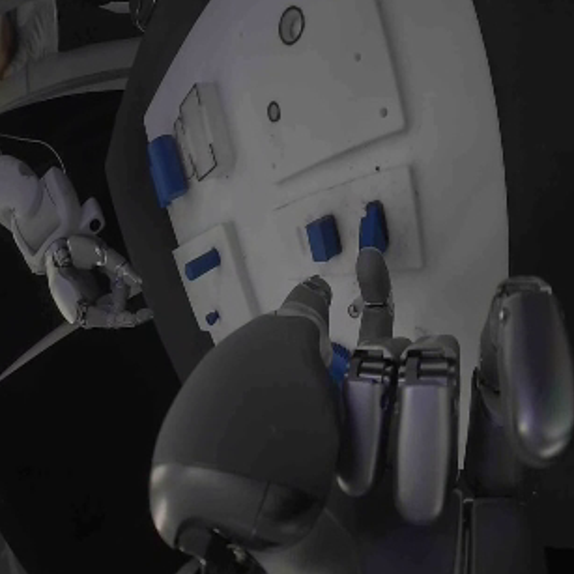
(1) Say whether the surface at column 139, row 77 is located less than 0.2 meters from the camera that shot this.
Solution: No.
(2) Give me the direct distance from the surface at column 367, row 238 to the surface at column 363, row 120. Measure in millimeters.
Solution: 56 millimeters.
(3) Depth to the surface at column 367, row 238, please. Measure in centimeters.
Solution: 13.6 centimeters.
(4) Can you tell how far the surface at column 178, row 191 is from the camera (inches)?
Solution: 11.0 inches.
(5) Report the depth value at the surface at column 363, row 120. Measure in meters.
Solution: 0.132 meters.
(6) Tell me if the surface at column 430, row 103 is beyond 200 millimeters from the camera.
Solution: No.
